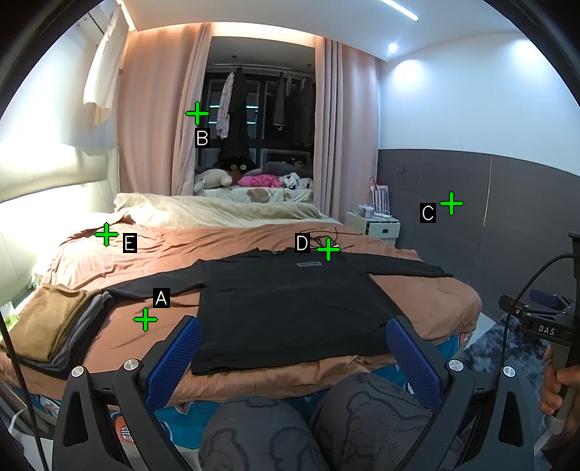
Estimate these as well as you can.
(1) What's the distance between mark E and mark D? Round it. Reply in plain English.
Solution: The segment joining mark E and mark D has a length of 113 cm.
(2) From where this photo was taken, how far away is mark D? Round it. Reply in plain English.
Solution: The distance from the camera to mark D is 108 cm.
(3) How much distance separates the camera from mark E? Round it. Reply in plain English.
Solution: The z-distance from the camera to mark E is 82 cm.
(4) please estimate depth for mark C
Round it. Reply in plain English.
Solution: In this image, the depth of mark C is roughly 136 cm.
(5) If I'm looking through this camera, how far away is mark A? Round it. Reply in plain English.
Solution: Along the camera's viewing axis, mark A is 47 cm out.
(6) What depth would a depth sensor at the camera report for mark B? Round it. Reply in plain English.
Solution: The camera sees mark B at a depth of 141 cm.
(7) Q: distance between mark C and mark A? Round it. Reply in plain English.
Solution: The Euclidean distance from mark C to mark A measures 192 cm.
